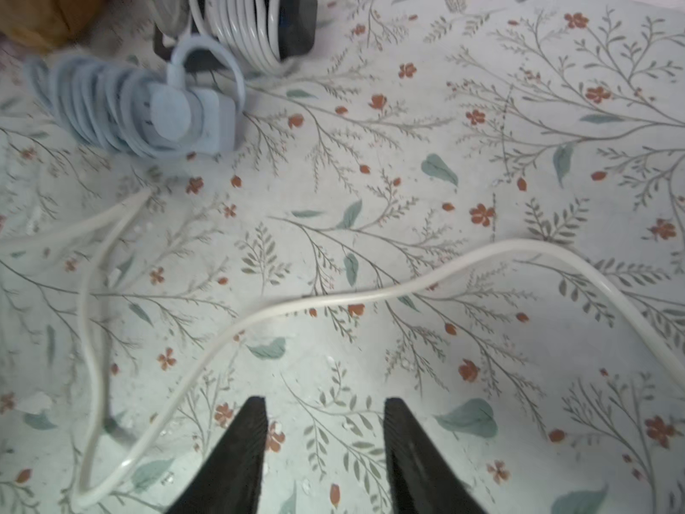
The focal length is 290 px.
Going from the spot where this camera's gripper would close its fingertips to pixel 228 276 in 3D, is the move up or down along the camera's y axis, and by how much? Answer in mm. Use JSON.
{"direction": "up", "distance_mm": 35}

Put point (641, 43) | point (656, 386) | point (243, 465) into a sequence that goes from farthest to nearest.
point (641, 43), point (656, 386), point (243, 465)

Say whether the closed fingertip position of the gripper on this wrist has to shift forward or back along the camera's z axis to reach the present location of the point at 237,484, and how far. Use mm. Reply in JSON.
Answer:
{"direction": "back", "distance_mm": 27}

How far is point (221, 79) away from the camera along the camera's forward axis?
28.4 centimetres

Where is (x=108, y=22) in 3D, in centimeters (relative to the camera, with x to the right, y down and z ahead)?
(-29.4, -27.4, 33.5)

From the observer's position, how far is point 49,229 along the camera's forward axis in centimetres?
25.0

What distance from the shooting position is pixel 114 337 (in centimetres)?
21.3

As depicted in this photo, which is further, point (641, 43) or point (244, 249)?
point (641, 43)

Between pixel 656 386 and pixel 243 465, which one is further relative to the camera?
pixel 656 386

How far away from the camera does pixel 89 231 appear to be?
245mm

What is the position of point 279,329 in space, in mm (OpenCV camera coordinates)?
(-46, 48, 204)

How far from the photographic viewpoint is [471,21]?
272mm

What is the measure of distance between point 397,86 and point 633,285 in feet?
0.712

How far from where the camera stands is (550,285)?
7.74 inches

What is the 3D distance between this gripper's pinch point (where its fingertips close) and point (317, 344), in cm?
10.4

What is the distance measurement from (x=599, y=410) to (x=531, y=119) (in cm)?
19.2

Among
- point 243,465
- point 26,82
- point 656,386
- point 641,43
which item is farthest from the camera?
point 26,82

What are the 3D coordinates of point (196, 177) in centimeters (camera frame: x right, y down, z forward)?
(-13.3, -6.7, 25.1)

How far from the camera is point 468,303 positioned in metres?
0.198

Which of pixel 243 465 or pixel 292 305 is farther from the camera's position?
pixel 292 305

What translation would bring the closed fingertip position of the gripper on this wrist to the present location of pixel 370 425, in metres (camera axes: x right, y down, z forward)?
(0.022, 0.048, 0.086)

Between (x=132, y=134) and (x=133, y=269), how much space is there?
102 mm

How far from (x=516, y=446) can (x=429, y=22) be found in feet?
1.075

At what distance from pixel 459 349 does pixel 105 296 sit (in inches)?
10.75

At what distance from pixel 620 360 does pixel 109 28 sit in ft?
1.879

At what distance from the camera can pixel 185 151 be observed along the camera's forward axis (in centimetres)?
24.5

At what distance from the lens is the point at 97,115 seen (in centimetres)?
22.1
